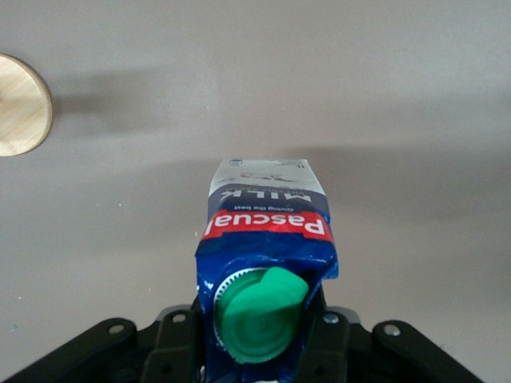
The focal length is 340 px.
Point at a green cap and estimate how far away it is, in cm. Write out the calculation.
Position in the image: (259, 307)
Opposite edges: (226, 348), (297, 276)
Span in the image = √((297 - 226)² + (348 - 276)²) = 101 px
True span ≈ 3.5 cm
Distance = focal length × true span / span in the image = 340 × 3.5 / 101 = 11.8 cm
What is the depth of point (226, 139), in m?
0.436
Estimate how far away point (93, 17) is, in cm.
40.4
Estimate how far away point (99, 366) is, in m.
0.099
